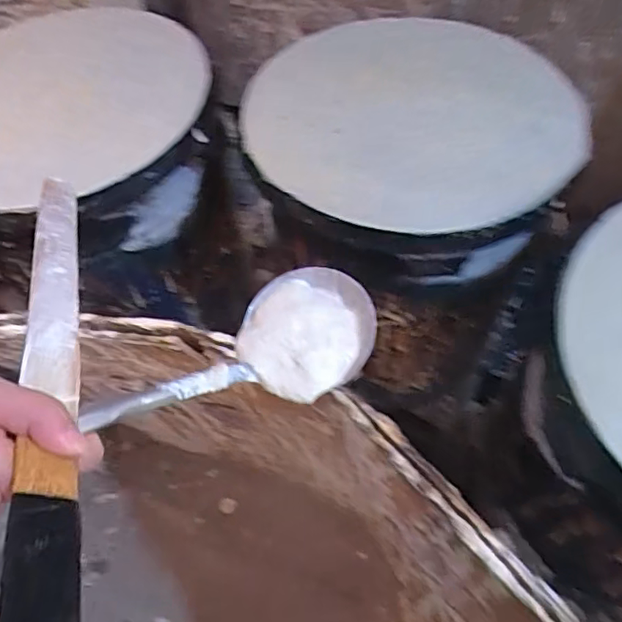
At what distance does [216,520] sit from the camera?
128.2 cm

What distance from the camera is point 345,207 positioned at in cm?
57.6

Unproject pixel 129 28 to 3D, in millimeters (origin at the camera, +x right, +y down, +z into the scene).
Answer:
(-258, -402, 807)

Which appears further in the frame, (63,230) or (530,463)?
(530,463)

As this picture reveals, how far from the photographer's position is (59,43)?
820mm

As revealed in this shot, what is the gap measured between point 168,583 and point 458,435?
28.21 inches

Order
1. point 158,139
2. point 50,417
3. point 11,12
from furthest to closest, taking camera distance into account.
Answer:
1. point 11,12
2. point 158,139
3. point 50,417

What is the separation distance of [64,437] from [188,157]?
500mm

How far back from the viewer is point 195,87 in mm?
656

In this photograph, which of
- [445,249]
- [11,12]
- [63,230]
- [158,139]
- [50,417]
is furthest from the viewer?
[11,12]

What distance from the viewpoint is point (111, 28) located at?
0.823 m

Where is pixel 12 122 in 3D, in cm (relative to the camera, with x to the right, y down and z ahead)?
(-37.4, -23.7, 71.1)

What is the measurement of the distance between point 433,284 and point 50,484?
0.469 meters

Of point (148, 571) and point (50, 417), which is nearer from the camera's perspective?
point (50, 417)

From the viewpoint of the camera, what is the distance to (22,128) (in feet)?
2.280

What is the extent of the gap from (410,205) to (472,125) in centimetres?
14.1

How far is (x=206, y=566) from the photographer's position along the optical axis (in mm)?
1255

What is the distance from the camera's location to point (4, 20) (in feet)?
3.037

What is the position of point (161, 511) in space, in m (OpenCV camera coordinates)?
(-0.344, 0.460, 1.300)

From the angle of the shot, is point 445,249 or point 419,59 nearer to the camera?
point 445,249

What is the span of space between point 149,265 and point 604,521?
60.5 cm

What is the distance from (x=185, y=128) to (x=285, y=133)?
0.117 m

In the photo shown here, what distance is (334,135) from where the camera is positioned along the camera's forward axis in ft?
2.104
